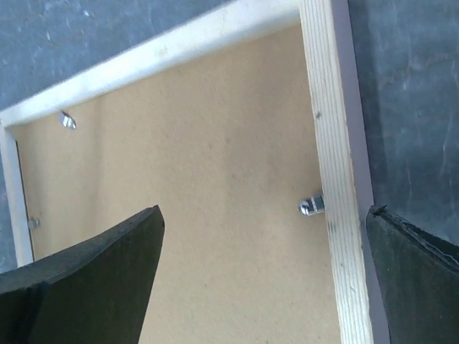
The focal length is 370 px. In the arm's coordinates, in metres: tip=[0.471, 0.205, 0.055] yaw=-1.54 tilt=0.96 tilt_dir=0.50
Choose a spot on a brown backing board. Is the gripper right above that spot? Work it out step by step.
Brown backing board: at (193, 143)
Going straight down, the gripper lands at: (306, 203)
Offset right in the picture ≈ -0.077 m
Offset up in the picture ≈ 0.030 m
Picture right, in the arm's axes = (cos(yaw), sin(yaw)) = (cos(-1.54), sin(-1.54)) = (0.031, -1.000)
Picture up, in the arm's axes = (-sin(yaw), cos(yaw)) = (1.000, 0.031)
Move = offset right * picture right + offset up * picture up = -0.077 * (0.031, -1.000) + 0.030 * (1.000, 0.031) = (0.028, 0.078) m
Goal = tip + move = (0.471, 0.205) + (0.028, 0.078) = (0.499, 0.283) m
Length of the move = sqrt(0.028^2 + 0.078^2) = 0.083 m
Lined up (within 0.02 m)? 0.083 >= 0.02, so no
